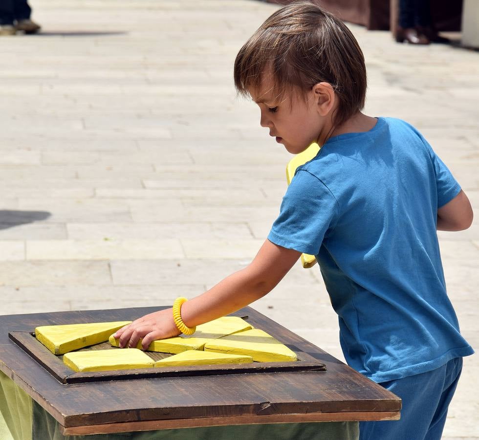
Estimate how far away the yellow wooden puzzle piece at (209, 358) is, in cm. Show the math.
Edge pixels: (155, 361), (251, 358)
True span: about 22.2 cm
Span in pixels = sqrt((251 - 155)^2 + (361 - 358)^2) = 96 px
Focal length: about 1850 px
Distance from the camera = focal length * true span / span in pixels = 1850 * 22.2 / 96 = 427.8 cm
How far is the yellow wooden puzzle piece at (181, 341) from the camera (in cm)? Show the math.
Edge pixels: (114, 346), (250, 324)
True span: about 34.6 cm
Span in pixels = sqrt((250 - 114)^2 + (346 - 324)^2) = 138 px
Distance from the camera = focal length * true span / span in pixels = 1850 * 34.6 / 138 = 463.8 cm
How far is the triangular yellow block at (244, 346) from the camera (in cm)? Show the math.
Edge pixels: (209, 340), (296, 360)
True span: about 21.2 cm
Span in pixels = sqrt((296 - 209)^2 + (360 - 340)^2) = 89 px
Distance from the camera = focal length * true span / span in pixels = 1850 * 21.2 / 89 = 440.7 cm
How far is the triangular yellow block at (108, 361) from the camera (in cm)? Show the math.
Edge pixels: (64, 363), (150, 357)
True span: about 19.4 cm
Span in pixels = sqrt((150 - 64)^2 + (363 - 357)^2) = 86 px
Distance from the camera = focal length * true span / span in pixels = 1850 * 19.4 / 86 = 417.3 cm
